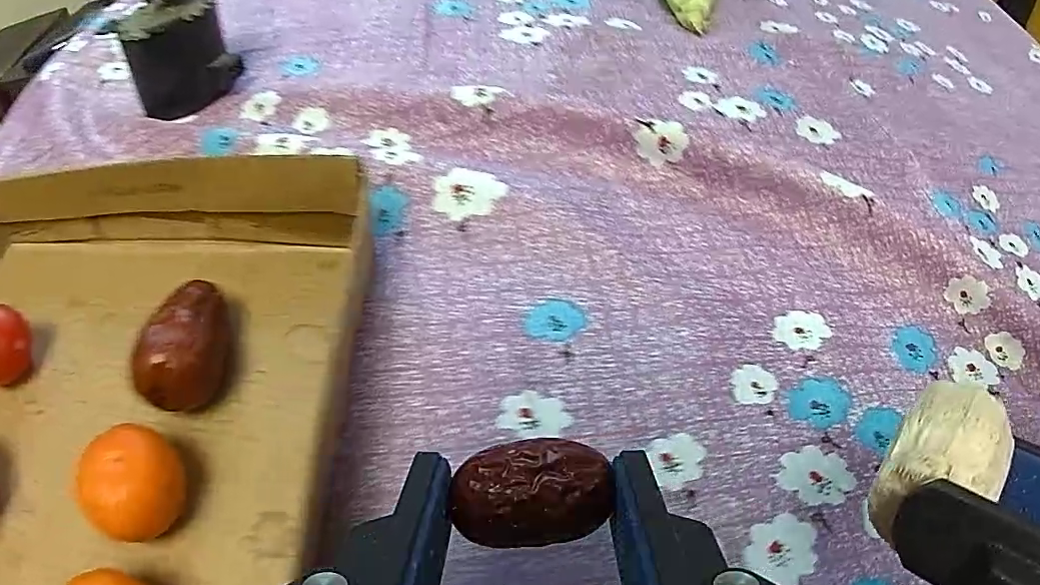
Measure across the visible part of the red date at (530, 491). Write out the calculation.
Real size ≈ 2.0 cm
Edge pixels: (522, 441), (539, 545)
Apparent size = √((539 - 522)² + (545 - 441)²) = 105 px
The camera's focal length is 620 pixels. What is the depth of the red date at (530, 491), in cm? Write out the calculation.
Depth = focal length · real size / apparent size = 620 · 2.0 / 105 = 11.8 cm
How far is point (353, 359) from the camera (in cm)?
19.5
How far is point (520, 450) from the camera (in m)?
0.119
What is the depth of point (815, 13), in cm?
39.9
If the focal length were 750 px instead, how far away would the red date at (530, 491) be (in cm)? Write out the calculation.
Depth = focal length · real size / apparent size = 750 · 2.0 / 105 = 14.3 cm
